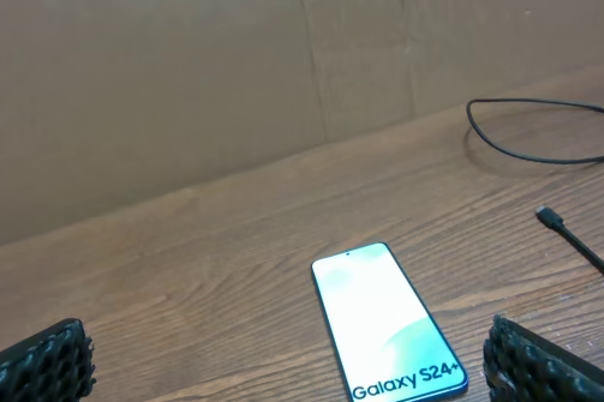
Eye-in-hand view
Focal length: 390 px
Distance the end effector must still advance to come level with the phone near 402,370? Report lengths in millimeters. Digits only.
111
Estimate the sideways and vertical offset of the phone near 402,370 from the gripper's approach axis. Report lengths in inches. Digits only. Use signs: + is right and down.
+3.3, +5.5
